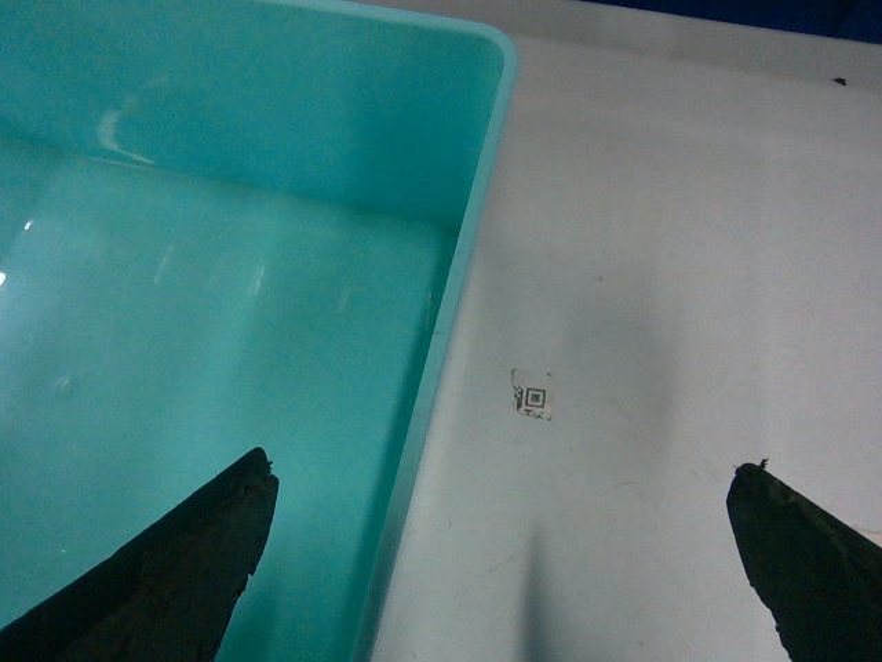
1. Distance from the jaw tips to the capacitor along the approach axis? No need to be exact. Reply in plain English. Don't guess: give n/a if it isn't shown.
n/a
